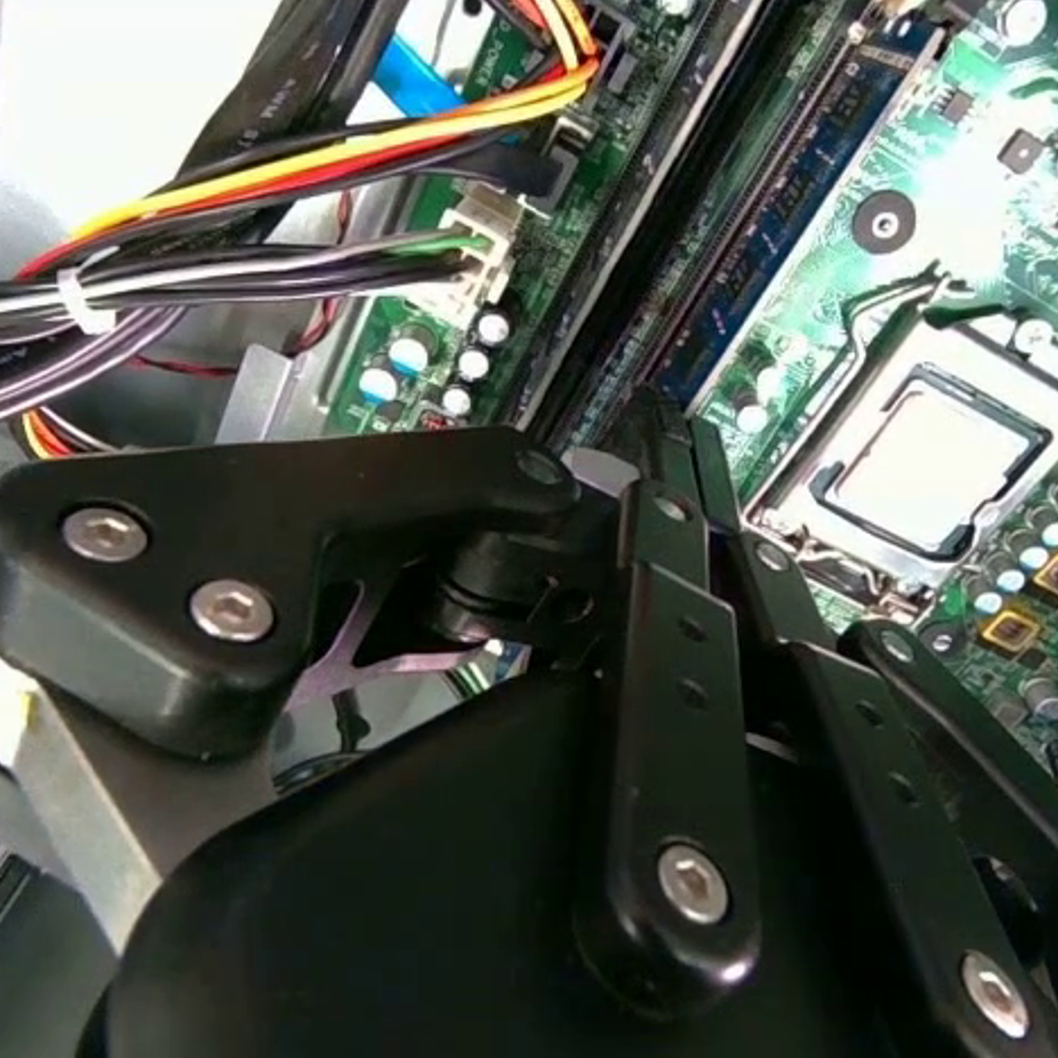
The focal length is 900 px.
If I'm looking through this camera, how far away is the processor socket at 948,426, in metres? 0.186 metres
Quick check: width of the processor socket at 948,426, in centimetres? 5.6 centimetres
